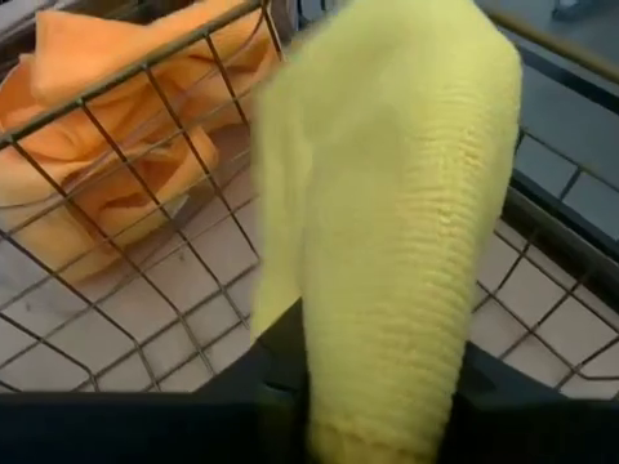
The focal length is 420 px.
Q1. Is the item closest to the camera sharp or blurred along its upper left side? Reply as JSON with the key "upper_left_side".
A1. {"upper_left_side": "blurred"}

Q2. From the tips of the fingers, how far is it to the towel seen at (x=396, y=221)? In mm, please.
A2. 45 mm

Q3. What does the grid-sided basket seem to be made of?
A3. Metal wire

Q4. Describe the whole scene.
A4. A yellow ribbed cloth is held up close to the camera, with dark gripper parts at the bottom of the view. Behind it is a wire basket with a grid of thin bars, and a crumpled orange cloth lies at the upper left. The surface seen through the wires is pale.

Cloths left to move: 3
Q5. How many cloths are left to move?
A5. There are 3 cloths left to move.

